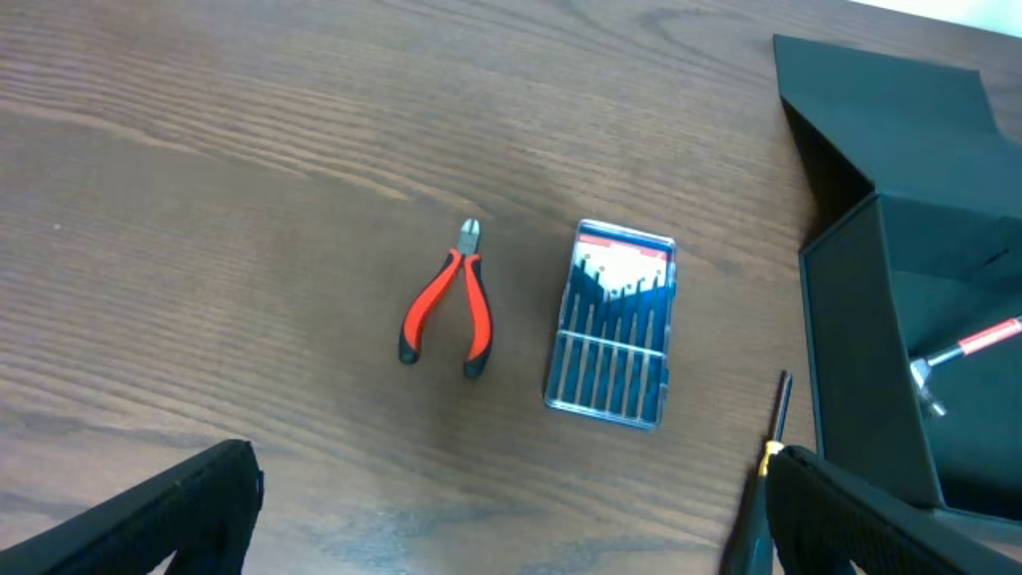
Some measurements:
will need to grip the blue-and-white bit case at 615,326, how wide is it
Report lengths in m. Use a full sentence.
Side to side, the width of the blue-and-white bit case at 615,326 is about 0.07 m.

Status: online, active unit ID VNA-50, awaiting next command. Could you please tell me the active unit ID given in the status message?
VNA-50

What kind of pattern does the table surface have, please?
Wood grain

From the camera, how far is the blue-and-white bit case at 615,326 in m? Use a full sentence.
Seen from the camera, the blue-and-white bit case at 615,326 lies at a depth of 0.33 m.

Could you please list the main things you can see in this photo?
Pliers, a bit case, a screwdriver-like tool, an open box with a tool inside, and gripper fingers

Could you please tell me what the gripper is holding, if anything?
Nothing; it appears to be empty

